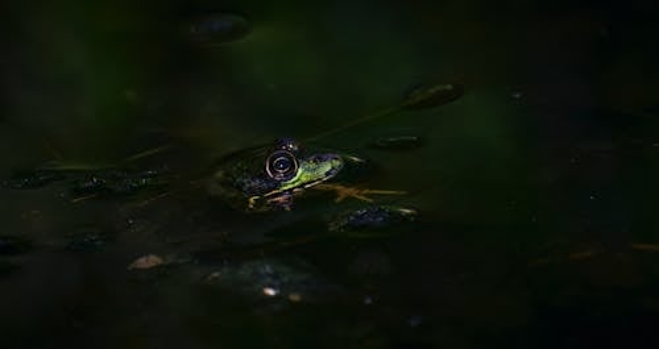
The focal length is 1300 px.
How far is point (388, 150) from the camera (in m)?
0.420
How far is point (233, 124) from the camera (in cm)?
44.4
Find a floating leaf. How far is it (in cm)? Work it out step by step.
Pixel: (431, 95)
Opposite edges: (401, 104), (463, 88)
Apparent size = sqrt((463 - 401)^2 + (104 - 88)^2) = 64 px
True size ≈ 2.2 cm
Depth = focal length * true size / apparent size = 1300 * 2.2 / 64 = 44.7 cm
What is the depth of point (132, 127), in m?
0.447
